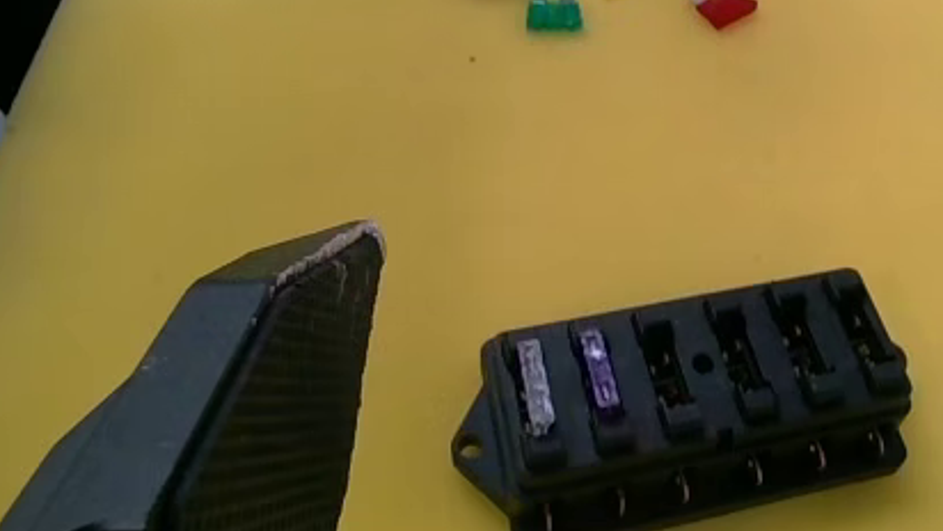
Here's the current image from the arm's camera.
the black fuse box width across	48 mm
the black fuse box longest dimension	106 mm
